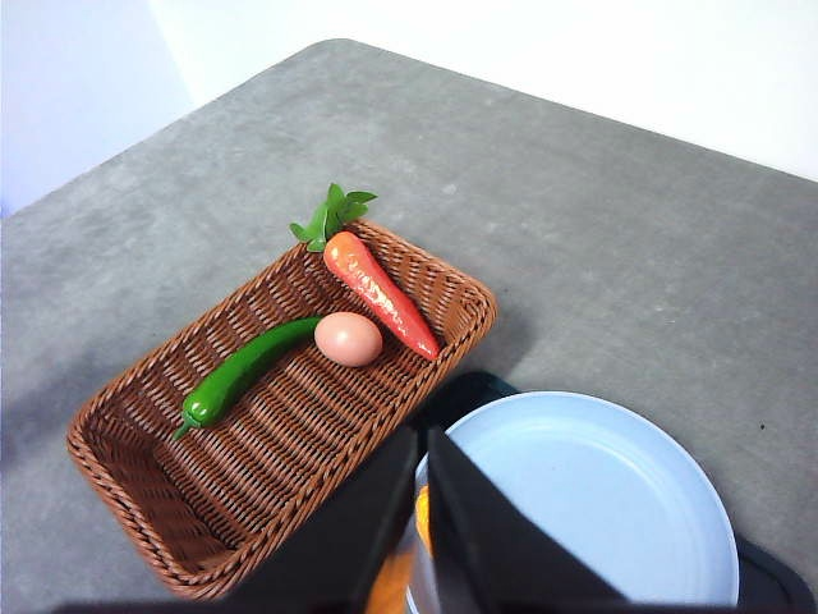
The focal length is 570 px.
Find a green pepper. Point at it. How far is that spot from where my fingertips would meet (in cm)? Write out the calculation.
Where the fingertips would meet: at (423, 443), depth: about 12.3 cm
Green pepper: at (244, 371), depth: about 46.6 cm
Forward = object depth - fingertip depth = 46.6 - 12.3 = 34.3 cm
Right of the fingertips: about -14.2 cm
Down from the fingertips: about 2.4 cm
Straight-line distance = sqrt(forward^2 + right^2 + down^2) = sqrt(34.3^2 + (-14.2)^2 + 2.4^2) = 37.2 cm
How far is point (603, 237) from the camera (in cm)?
56.7
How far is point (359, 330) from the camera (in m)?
0.46
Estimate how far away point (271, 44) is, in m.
1.11
